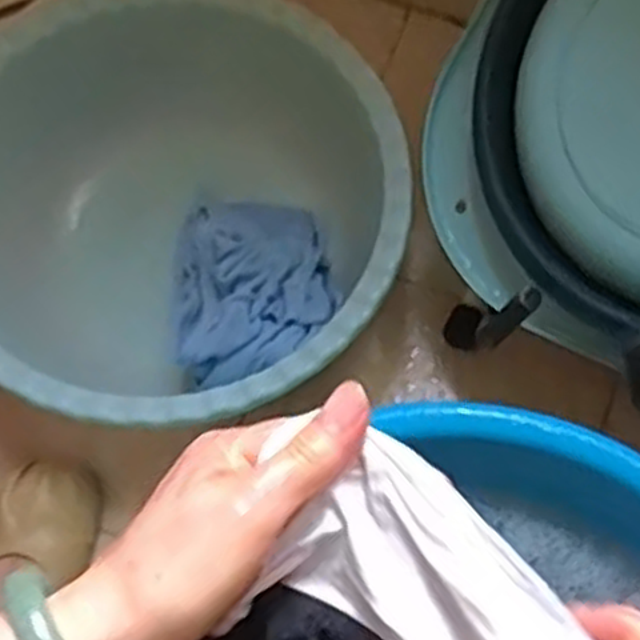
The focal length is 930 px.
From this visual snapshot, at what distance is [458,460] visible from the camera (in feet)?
2.25

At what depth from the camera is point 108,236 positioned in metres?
0.89

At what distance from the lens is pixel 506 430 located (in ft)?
2.04

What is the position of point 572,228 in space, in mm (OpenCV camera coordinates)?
(178, -64, 651)

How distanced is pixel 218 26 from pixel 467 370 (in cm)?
35.1

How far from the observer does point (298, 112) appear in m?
0.86

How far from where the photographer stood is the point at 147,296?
88.1 cm

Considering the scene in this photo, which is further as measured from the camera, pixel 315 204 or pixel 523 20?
pixel 315 204

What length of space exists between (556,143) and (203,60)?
1.097ft

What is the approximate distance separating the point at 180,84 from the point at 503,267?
336 mm

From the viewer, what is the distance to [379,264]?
0.72m

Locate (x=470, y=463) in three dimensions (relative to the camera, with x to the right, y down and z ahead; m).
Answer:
(0.112, 0.107, 0.683)

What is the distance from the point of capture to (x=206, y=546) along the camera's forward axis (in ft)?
1.02

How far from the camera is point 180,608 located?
0.31m

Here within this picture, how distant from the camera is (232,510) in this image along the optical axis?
1.035 ft

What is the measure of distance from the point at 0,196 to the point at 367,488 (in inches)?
24.27

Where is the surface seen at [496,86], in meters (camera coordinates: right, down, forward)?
(0.128, -0.166, 0.686)

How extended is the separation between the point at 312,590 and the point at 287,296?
457 millimetres

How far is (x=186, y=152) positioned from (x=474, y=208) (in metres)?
0.29
